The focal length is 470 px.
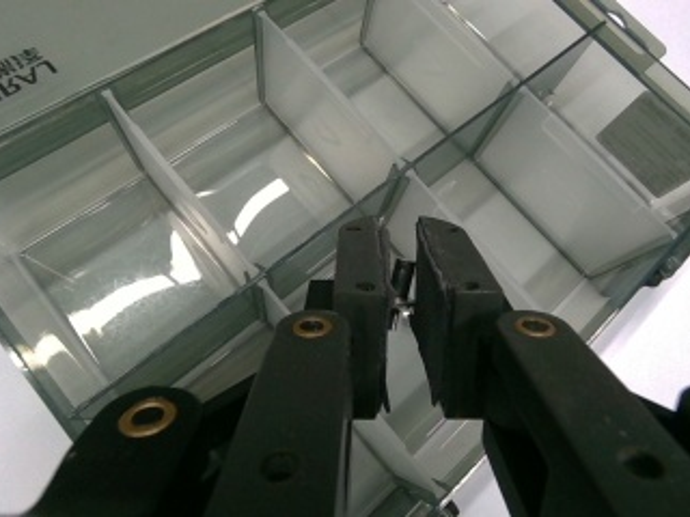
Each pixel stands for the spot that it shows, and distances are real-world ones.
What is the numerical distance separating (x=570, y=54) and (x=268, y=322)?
0.13m

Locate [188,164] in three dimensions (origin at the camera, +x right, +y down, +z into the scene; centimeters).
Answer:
(-5.3, -3.2, 16.1)

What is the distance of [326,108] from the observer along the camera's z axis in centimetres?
13.7

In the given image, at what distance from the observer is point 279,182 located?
0.534 ft

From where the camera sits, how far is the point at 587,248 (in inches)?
6.11

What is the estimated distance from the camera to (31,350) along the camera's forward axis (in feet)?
0.34

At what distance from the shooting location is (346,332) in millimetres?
74

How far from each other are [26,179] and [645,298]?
0.21 meters

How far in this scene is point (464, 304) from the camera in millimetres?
76

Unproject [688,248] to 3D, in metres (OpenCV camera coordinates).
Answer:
(0.106, -0.003, 0.138)

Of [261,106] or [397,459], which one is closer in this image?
[397,459]

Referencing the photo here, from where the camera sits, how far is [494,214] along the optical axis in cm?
16.9

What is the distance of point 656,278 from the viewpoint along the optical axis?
13.8 centimetres

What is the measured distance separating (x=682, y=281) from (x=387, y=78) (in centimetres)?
13.7

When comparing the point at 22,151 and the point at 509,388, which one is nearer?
the point at 509,388

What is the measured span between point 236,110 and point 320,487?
0.15 m

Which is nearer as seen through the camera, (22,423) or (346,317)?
(346,317)

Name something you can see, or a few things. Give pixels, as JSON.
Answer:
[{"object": "box", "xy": [180, 171]}, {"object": "small metal pin", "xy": [402, 289]}]
